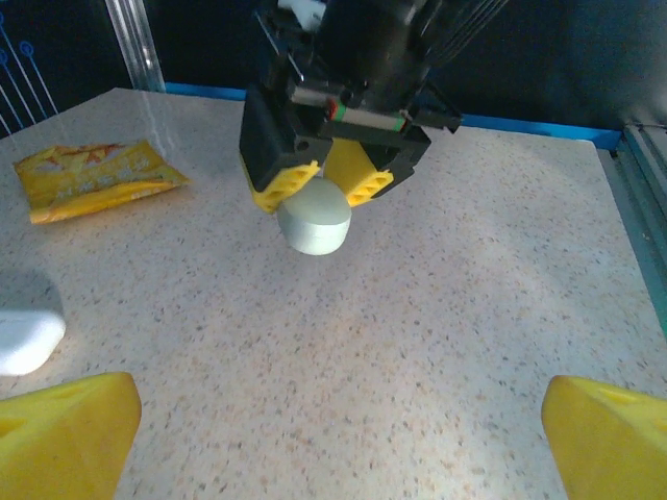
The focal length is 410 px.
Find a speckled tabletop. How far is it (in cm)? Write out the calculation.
Position in the image: (470, 313)
Edges: (43, 294), (647, 294)
Apparent size = 647 − 43 = 604 px
True size ≈ 43.4 cm
Depth = focal length × true size / apparent size = 410 × 43.4 / 604 = 29.5 cm
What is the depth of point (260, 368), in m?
0.244
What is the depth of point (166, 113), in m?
0.568
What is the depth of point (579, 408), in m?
0.079
